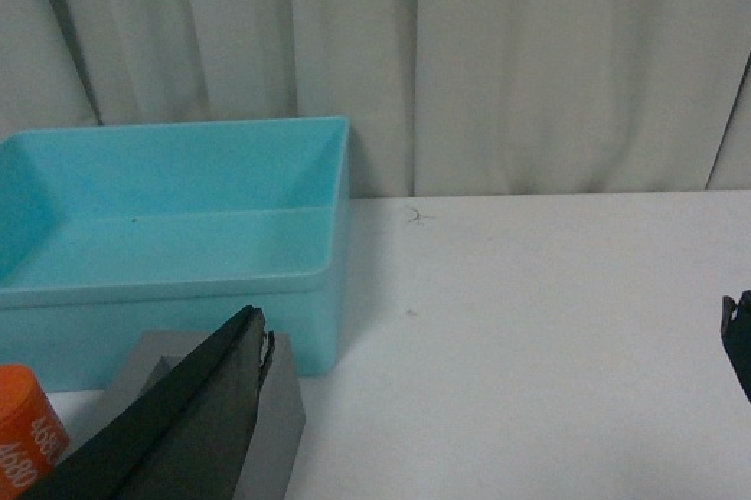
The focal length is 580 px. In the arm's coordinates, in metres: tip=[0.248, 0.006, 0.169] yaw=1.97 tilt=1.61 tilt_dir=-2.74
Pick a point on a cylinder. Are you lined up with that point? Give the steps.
Cylinder: pixel (10, 428)
Going straight down, the gripper lands: below the picture
Offset right in the picture ≈ -0.229 m
Offset up in the picture ≈ 0.124 m
Picture right, in the arm's axes = (cos(yaw), sin(yaw)) = (cos(1.97), sin(1.97)) = (-0.389, 0.921)
Picture up, in the arm's axes = (-sin(yaw), cos(yaw)) = (-0.921, -0.389)
Move = offset right × picture right + offset up × picture up = -0.229 × (-0.389, 0.921) + 0.124 × (-0.921, -0.389) = (-0.025, -0.259) m
Goal = tip + move = (0.248, 0.006) + (-0.025, -0.259) = (0.223, -0.253) m
Distance to move = √((-0.025)² + (-0.259)²) = 0.260 m
Lined up (within 0.02 m)? 0.260 ≥ 0.02, so no
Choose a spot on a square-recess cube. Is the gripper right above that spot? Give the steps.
Square-recess cube: pixel (277, 408)
Going straight down, the gripper lands: below the picture
Offset right in the picture ≈ -0.098 m
Offset up in the picture ≈ 0.151 m
Picture right, in the arm's axes = (cos(yaw), sin(yaw)) = (cos(1.97), sin(1.97)) = (-0.389, 0.921)
Picture up, in the arm's axes = (-sin(yaw), cos(yaw)) = (-0.921, -0.389)
Move = offset right × picture right + offset up × picture up = -0.098 × (-0.389, 0.921) + 0.151 × (-0.921, -0.389) = (-0.101, -0.149) m
Goal = tip + move = (0.248, 0.006) + (-0.101, -0.149) = (0.147, -0.143) m
Distance to move = √((-0.101)² + (-0.149)²) = 0.180 m
Lined up (within 0.02 m)? 0.180 ≥ 0.02, so no
